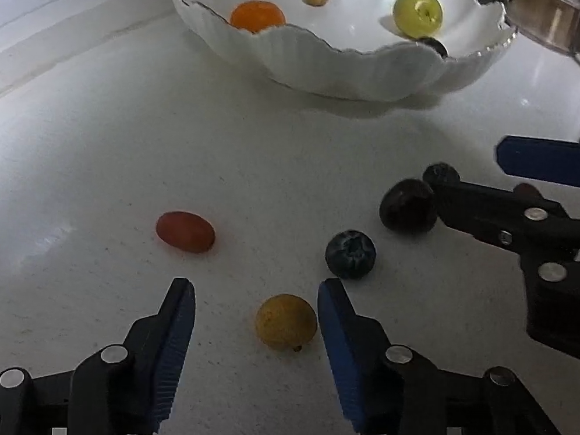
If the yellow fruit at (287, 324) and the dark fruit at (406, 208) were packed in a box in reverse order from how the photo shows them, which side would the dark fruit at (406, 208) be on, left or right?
left
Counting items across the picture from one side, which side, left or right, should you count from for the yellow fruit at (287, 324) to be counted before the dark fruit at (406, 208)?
left
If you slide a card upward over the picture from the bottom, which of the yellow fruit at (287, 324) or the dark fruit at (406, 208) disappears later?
the dark fruit
